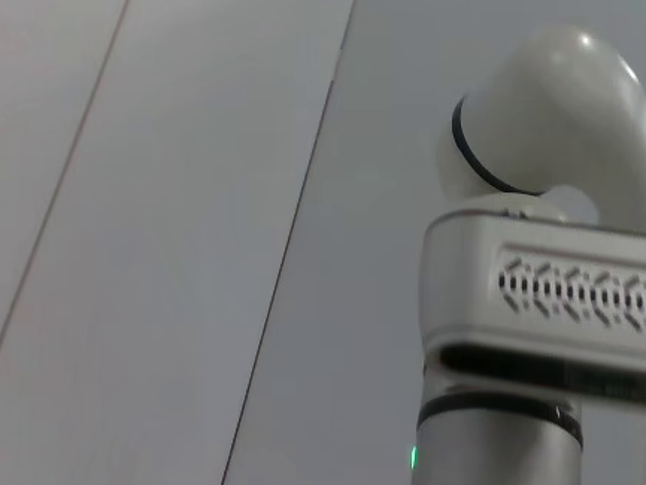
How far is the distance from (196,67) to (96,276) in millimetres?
205

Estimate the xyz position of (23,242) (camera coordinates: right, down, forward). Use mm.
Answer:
(-193, 0, 590)

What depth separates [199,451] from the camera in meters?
0.876

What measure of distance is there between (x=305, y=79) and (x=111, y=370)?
41.6 cm

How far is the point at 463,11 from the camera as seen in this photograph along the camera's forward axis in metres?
1.047

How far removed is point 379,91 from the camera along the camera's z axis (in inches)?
41.10

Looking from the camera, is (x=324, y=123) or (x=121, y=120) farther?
(x=324, y=123)

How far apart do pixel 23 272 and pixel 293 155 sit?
17.31 inches

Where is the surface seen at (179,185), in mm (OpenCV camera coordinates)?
(-121, -48, 768)

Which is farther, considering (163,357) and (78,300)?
(163,357)

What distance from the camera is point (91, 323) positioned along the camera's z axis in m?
0.678

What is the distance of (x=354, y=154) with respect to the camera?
1.026 meters

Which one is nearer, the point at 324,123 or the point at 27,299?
the point at 27,299

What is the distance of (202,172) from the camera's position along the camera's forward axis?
0.801m

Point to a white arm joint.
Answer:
(567, 123)

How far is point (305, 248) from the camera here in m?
1.003

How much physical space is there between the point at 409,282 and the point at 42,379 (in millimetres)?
436

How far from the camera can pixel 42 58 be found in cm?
58.0
